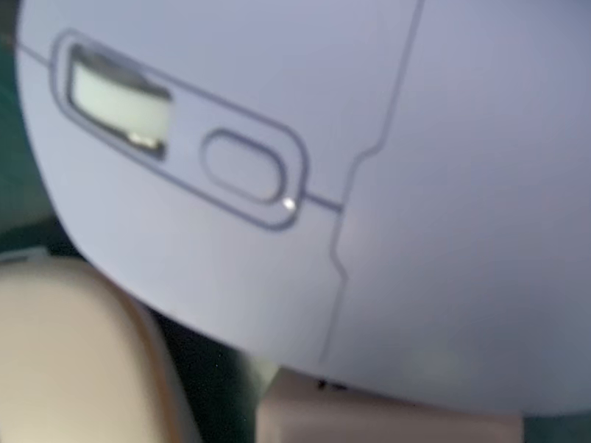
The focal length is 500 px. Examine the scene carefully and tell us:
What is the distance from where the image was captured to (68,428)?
87 mm

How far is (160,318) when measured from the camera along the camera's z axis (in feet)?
0.337

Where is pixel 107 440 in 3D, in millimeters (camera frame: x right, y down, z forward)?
(-29, 32, 86)

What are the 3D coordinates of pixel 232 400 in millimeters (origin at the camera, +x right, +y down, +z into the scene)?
(-12, 34, 105)

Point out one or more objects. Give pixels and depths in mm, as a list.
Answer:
- lilac wireless mouse (397, 129): 54 mm
- flat pink mouse (29, 435): 89 mm

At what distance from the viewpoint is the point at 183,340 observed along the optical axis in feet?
0.340

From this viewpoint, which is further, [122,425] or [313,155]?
[122,425]

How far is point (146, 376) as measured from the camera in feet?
0.281

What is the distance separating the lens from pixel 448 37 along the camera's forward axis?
0.053 metres

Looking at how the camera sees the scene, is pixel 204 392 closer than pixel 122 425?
No

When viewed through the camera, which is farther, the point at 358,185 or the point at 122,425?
the point at 122,425

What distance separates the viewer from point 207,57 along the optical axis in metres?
0.060

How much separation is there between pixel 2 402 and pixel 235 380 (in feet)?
0.124

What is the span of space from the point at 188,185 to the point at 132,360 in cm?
3.5

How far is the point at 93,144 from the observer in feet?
0.217

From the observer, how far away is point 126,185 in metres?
0.066

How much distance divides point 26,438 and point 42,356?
1.4 cm

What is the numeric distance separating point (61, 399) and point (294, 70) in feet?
0.207
